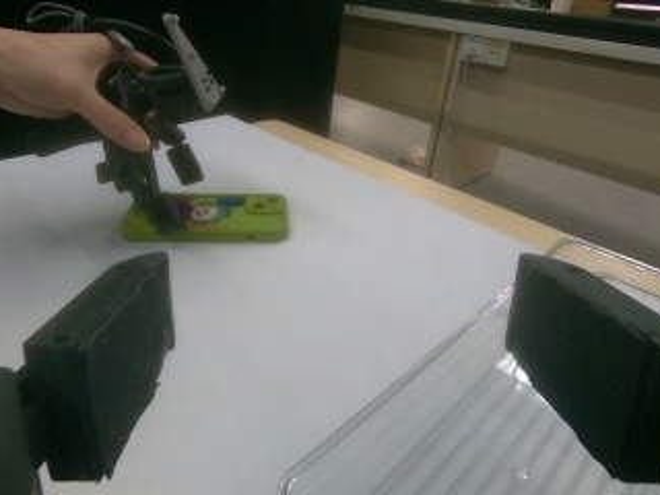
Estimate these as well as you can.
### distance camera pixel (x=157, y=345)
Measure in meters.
I'd say 0.083 m.

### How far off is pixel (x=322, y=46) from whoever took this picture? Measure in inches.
Roughly 57.6 in.

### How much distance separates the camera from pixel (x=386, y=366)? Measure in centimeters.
Around 29.1 cm.

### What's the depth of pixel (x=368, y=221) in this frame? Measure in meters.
Looks like 0.453 m.

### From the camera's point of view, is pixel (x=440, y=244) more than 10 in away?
yes

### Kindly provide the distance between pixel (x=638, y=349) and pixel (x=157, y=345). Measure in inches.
They're about 3.1 in apart.

